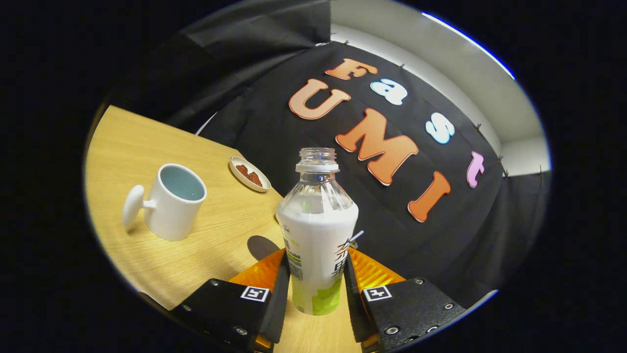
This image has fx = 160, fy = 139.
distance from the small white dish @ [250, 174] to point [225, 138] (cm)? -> The distance is about 45.5 cm.
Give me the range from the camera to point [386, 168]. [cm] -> 66.1 cm or so.
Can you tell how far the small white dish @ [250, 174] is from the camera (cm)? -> I'd estimate 51.2 cm.
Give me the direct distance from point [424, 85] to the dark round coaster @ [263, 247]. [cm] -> Looks like 138.0 cm.
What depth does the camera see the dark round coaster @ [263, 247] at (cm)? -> About 25.8 cm.
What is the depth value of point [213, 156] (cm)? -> About 44.4 cm.
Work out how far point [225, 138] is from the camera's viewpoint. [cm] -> 76.4 cm, roughly.
